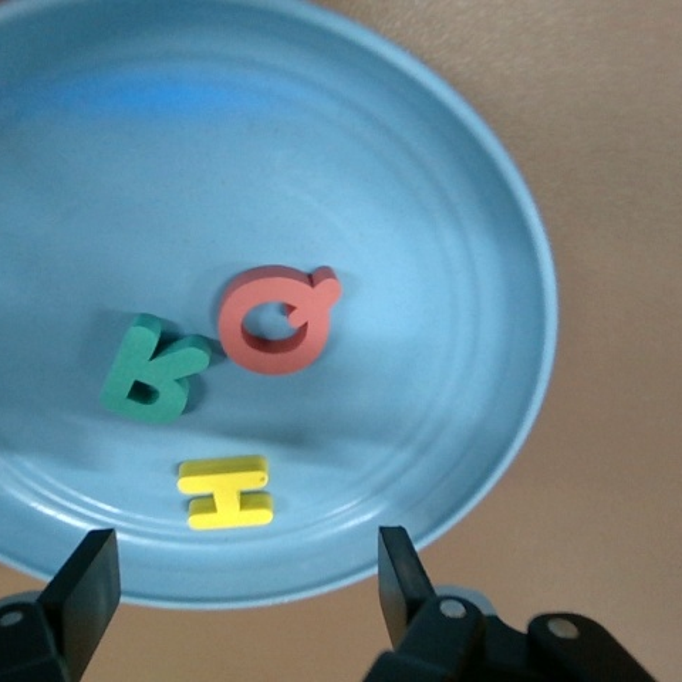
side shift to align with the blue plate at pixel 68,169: 4.4 centimeters left
